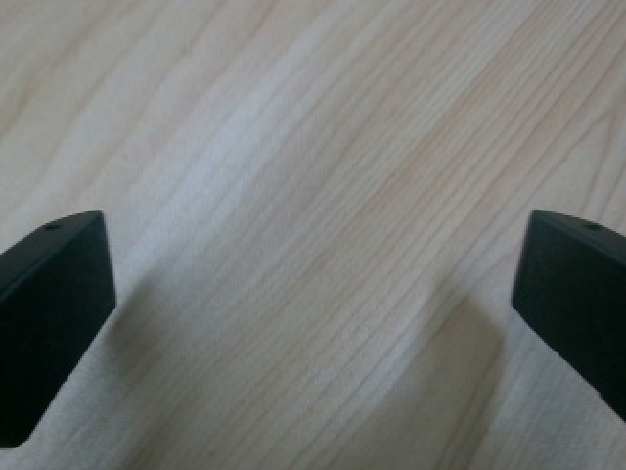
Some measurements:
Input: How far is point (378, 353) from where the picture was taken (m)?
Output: Around 0.099 metres.
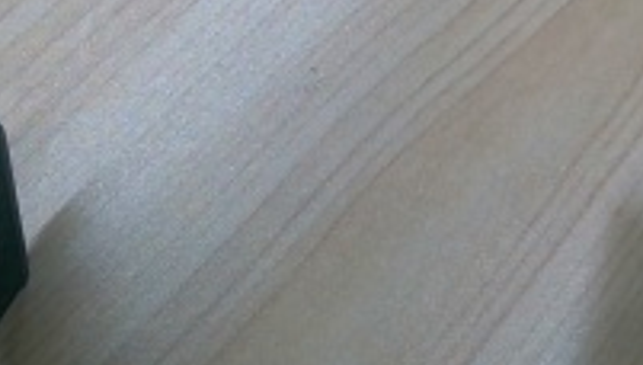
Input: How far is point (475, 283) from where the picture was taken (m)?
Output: Around 0.095 metres.
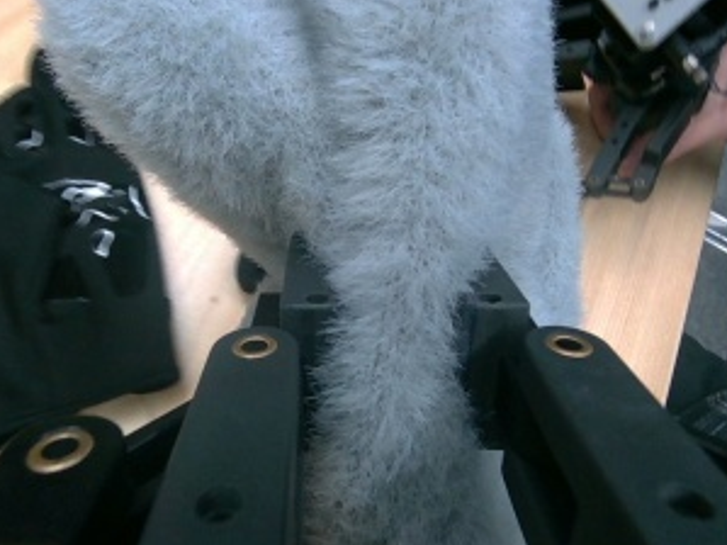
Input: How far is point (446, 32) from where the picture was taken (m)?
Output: Around 0.089 metres.
